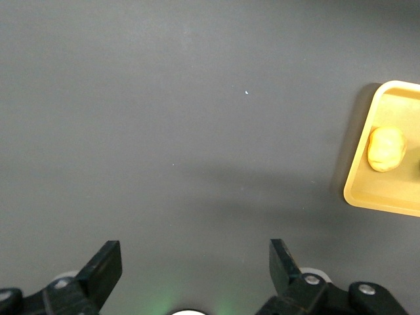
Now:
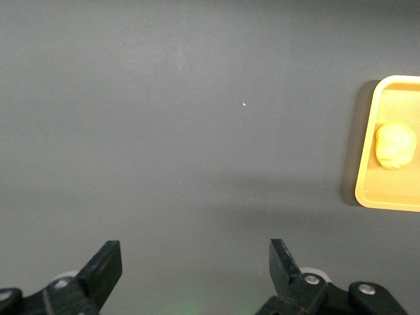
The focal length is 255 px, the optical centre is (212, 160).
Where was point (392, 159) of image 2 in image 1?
[382, 162]
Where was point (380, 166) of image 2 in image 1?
[370, 167]
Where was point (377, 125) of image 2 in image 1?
[372, 127]
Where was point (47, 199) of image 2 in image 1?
[27, 171]
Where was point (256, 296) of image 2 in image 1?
[237, 284]
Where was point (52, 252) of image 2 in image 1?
[28, 228]
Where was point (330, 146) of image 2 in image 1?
[325, 144]
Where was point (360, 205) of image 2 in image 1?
[347, 203]
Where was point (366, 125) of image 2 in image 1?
[363, 126]
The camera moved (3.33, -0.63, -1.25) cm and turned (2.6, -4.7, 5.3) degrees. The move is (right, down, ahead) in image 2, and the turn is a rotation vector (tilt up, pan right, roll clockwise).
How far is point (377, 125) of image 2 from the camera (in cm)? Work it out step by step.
Same point in image 1: (372, 127)
Lens distortion: small
With the camera's turn undone = (372, 127) rotated by (-2.6, 4.7, -5.3) degrees = (398, 121)
Shift in x = 398 - 377 = 21 px
Pixels from centre = 398 - 212 = 186 px
Depth = (focal length · move right - pixels from centre · move ahead) / shift = (255 · 3.33 - 186 · (-1.25)) / 21 = (849.15 - (-232.5)) / 21 = 1081.65 / 21 = 51.5 cm
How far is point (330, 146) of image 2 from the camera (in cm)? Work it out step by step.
Same point in image 1: (325, 144)
Lens distortion: small
With the camera's turn undone = (325, 144) rotated by (-2.6, 4.7, -5.3) degrees = (349, 143)
Shift in x = 349 - 330 = 19 px
Pixels from centre = 349 - 212 = 137 px
Depth = (focal length · move right - pixels from centre · move ahead) / shift = (255 · 3.33 - 137 · (-1.25)) / 19 = (849.15 - (-171.25)) / 19 = 1020.4 / 19 = 53.7 cm
